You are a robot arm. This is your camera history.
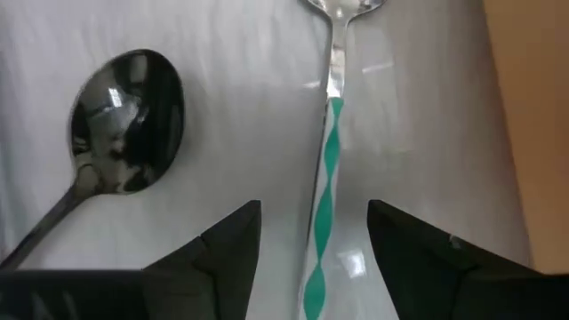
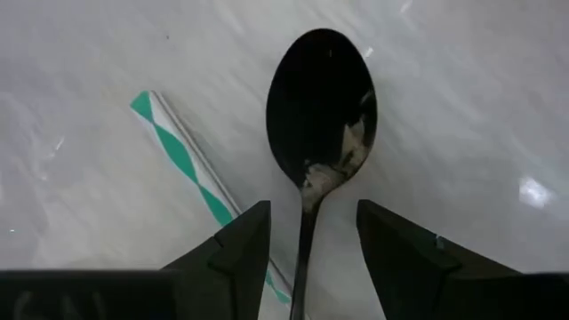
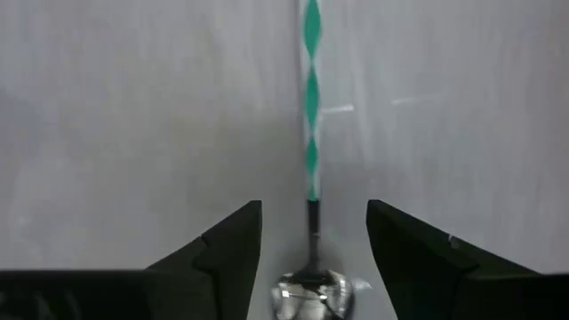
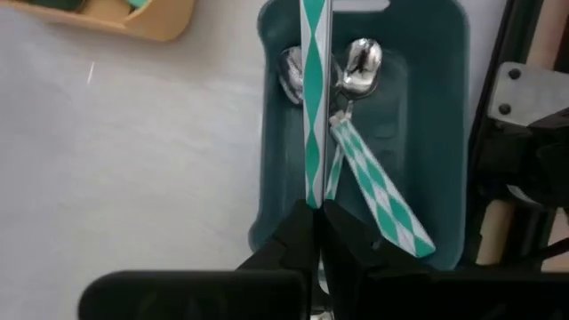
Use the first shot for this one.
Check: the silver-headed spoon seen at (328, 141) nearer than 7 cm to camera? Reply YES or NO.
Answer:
NO
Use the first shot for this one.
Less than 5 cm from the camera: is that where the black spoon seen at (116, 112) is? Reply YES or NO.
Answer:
NO
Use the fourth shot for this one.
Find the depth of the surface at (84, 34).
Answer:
30.4 cm
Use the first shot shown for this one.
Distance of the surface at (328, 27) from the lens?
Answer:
10.4 cm
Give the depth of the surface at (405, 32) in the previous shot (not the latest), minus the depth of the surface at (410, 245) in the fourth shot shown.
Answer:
-8.2 cm
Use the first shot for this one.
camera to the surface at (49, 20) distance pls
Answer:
10.1 cm
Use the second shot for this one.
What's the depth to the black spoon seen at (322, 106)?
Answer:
9.9 cm
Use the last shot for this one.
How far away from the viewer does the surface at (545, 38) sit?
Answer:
25.9 cm
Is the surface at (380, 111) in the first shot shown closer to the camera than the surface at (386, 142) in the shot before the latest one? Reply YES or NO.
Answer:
YES
